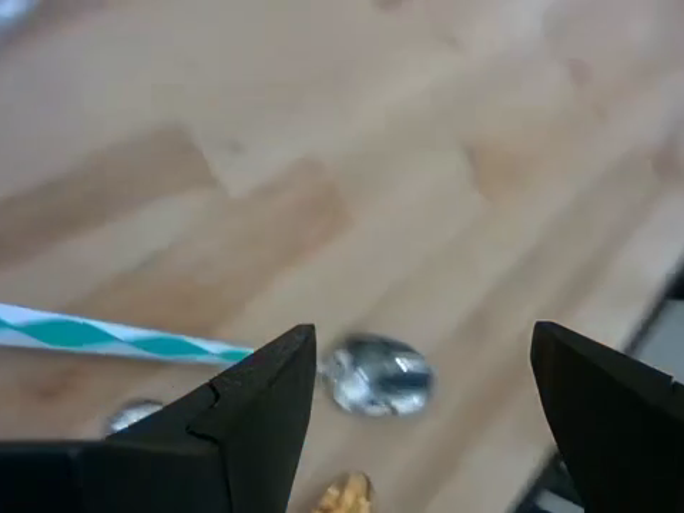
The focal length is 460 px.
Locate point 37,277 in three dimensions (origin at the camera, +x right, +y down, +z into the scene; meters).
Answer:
(-0.113, 0.008, 0.182)

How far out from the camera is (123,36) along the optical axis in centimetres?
19.4

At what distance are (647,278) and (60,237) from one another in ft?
1.434

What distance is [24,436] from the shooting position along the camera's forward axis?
0.590ft

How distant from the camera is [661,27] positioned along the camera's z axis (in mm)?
401

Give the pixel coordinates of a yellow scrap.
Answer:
(344, 495)

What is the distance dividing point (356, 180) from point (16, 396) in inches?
6.75

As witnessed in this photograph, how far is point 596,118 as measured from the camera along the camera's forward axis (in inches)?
13.85

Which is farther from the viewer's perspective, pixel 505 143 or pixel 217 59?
pixel 505 143

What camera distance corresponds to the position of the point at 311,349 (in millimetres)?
98

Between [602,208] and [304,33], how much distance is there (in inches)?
10.65

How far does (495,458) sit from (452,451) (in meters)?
0.041

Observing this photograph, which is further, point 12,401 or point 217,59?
point 217,59

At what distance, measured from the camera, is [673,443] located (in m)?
0.058

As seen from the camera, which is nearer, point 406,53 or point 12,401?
point 12,401

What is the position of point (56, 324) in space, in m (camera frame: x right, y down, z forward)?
(-0.102, 0.024, 0.174)

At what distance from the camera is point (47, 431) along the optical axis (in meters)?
0.183

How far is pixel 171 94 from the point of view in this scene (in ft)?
0.666
